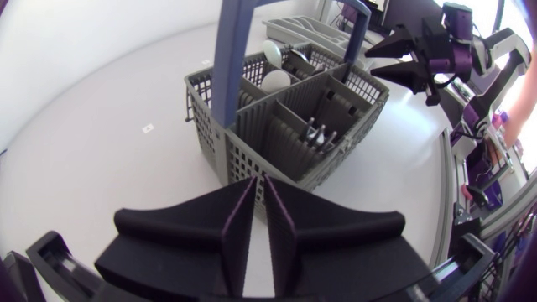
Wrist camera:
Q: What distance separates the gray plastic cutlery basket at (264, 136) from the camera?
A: 0.200 m
